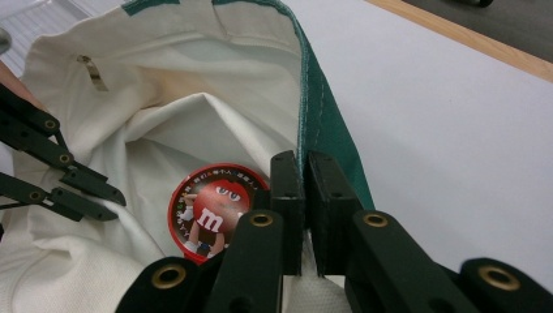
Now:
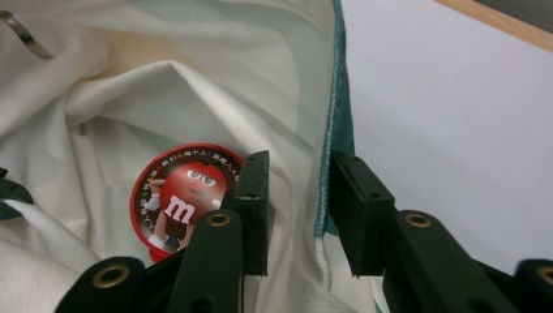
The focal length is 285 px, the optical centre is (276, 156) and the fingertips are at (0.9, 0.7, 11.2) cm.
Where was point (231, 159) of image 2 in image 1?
[252, 178]
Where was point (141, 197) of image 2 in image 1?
[177, 209]
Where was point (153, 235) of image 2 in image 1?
[188, 241]
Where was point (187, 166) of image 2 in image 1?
[215, 183]
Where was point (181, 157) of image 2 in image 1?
[210, 175]
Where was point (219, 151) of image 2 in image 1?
[242, 171]
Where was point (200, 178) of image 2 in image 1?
[226, 193]
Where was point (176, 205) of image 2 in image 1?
[207, 216]
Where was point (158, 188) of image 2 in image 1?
[191, 201]
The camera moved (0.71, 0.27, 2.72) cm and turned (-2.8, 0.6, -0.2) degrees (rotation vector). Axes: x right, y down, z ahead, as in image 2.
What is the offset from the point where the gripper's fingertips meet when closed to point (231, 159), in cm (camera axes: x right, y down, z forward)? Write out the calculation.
In image 1: (252, 178)
Lens distortion: small
Without the rotation = (252, 178) rotated by (2.8, -0.6, 0.2) degrees = (249, 164)
Parallax in x = 249 - 231 = 18 px
Pixels from centre = 249 - 276 = -27 px
Depth = (focal length × move right - pixels from centre × move ahead) / parallax = (285 × 0.71 - (-27) × 2.72) / 18 = (202.35 - (-73.44)) / 18 = 275.79 / 18 = 15.3 cm
Right of the camera = (x - centre x) × depth / focal length = (231 - 276) × 15.3 / 285 = -2.4 cm
Down from the camera = (y - centre y) × depth / focal length = (159 - 156) × 15.3 / 285 = 0.2 cm
From the fingertips = (right, down, depth) - fingertips = (-2.4, 0.2, 15.3) - (0.9, 0.7, 11.2) = (-3.3, -0.5, 4.1) cm
If I closed now, would that point be between the fingertips? no
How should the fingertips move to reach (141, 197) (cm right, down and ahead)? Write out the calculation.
In image 1: (177, 209)
Lens distortion: small
Without the rotation = (177, 209) rotated by (2.8, -0.6, 0.2) degrees = (174, 195)
Parallax in x = 174 - 141 = 33 px
Pixels from centre = 174 - 276 = -102 px
Depth = (focal length × move right - pixels from centre × move ahead) / parallax = (285 × 0.71 - (-102) × 2.72) / 33 = (202.35 - (-277.44)) / 33 = 479.79 / 33 = 14.5 cm
Right of the camera = (x - centre x) × depth / focal length = (141 - 276) × 14.5 / 285 = -6.9 cm
Down from the camera = (y - centre y) × depth / focal length = (197 - 156) × 14.5 / 285 = 2.1 cm
From the fingertips = (right, down, depth) - fingertips = (-6.9, 2.1, 14.5) - (0.9, 0.7, 11.2) = (-7.8, 1.4, 3.3) cm
If I closed now, would that point be between the fingertips? no
